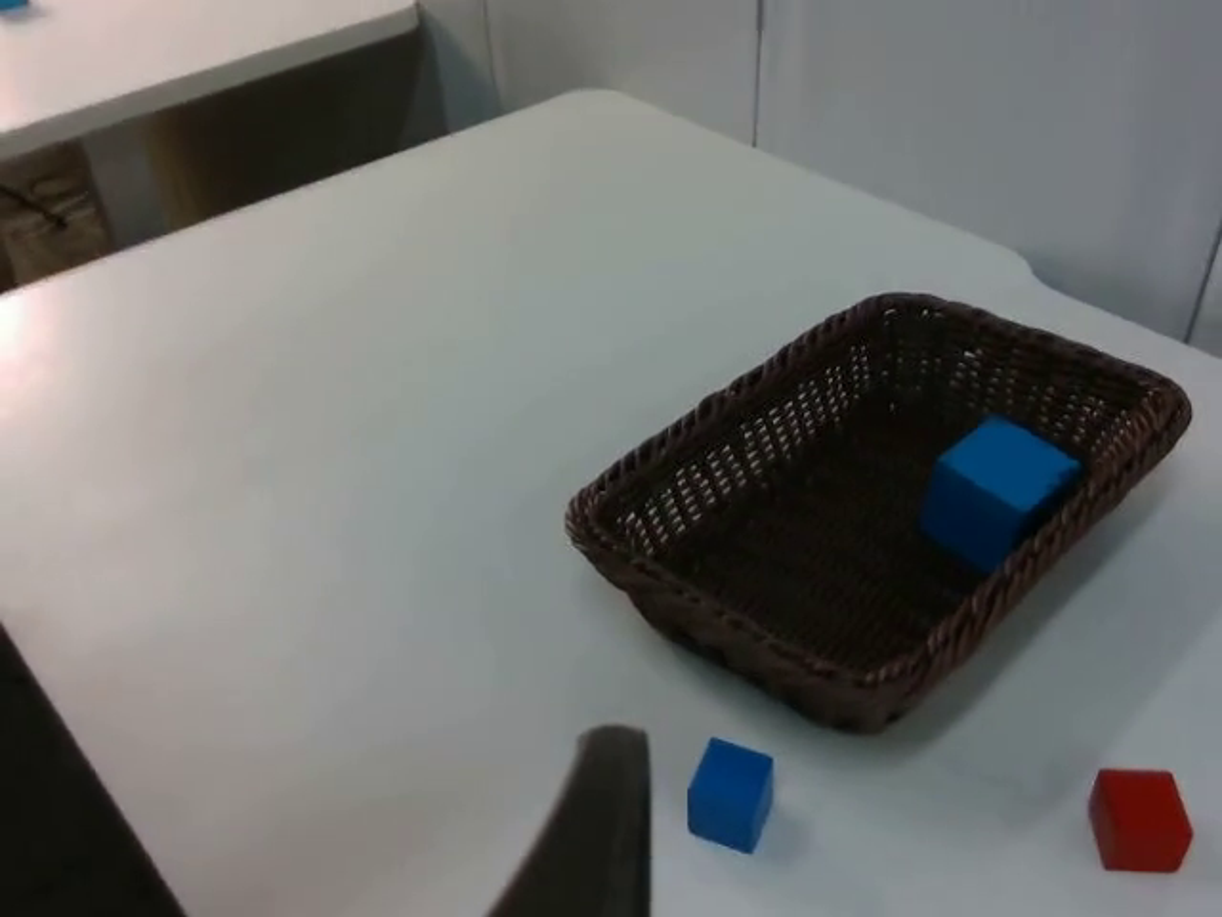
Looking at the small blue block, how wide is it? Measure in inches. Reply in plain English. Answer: Close to 1.3 inches.
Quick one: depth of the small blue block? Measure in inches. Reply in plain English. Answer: About 18.2 inches from the camera.
